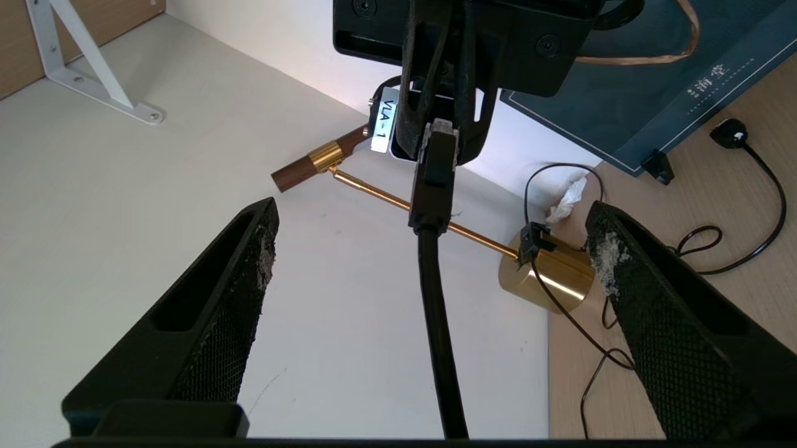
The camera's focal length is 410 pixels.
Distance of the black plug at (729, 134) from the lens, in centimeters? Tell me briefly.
47.9 cm.
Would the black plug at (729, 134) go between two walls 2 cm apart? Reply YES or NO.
NO.
